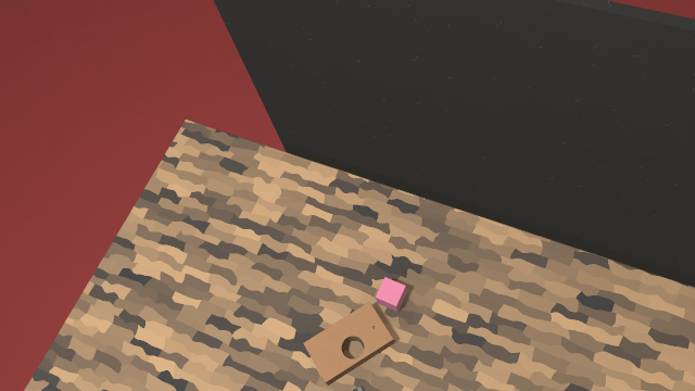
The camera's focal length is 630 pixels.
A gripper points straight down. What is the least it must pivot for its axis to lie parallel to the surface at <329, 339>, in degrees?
90°
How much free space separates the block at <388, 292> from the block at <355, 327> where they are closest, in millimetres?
11 mm
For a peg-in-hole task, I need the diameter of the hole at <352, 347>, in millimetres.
37 mm
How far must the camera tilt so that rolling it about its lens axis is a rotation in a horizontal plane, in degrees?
26°
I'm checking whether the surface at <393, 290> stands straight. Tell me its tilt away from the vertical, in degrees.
90°
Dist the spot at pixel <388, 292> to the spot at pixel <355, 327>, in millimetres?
77 mm
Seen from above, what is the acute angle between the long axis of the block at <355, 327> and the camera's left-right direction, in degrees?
31°
